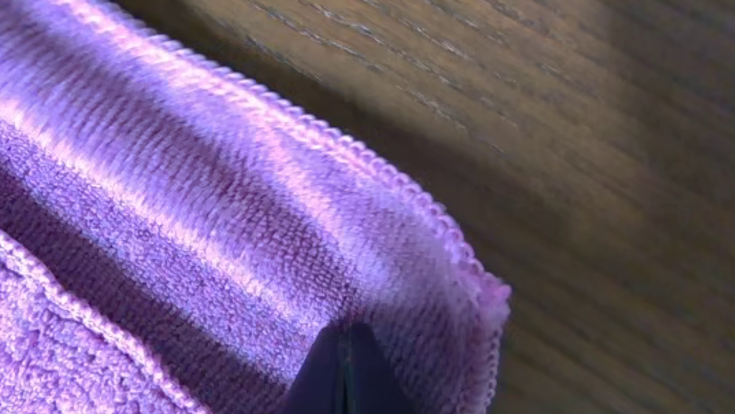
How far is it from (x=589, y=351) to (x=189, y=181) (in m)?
0.095

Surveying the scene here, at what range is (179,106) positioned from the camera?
9.7 cm

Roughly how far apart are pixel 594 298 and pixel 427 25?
69 mm

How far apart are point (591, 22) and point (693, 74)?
0.077 ft

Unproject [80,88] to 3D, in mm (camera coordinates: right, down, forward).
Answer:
(-66, -27, 96)

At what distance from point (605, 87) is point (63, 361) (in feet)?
0.450

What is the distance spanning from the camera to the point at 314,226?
9.7 cm

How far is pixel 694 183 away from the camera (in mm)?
97

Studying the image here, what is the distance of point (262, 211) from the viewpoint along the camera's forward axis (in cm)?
9.7

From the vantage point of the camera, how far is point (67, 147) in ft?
0.318

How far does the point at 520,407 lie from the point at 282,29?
0.322ft

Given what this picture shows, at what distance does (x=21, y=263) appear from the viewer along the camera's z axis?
0.099m

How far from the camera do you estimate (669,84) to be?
96mm

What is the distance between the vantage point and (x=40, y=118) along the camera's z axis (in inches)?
3.79

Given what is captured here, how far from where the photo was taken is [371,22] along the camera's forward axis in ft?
0.316

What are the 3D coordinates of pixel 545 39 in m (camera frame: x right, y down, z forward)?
(0.038, -0.036, 0.096)

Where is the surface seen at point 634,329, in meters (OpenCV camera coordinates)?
(0.057, 0.026, 0.099)

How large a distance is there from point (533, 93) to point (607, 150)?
2.0cm
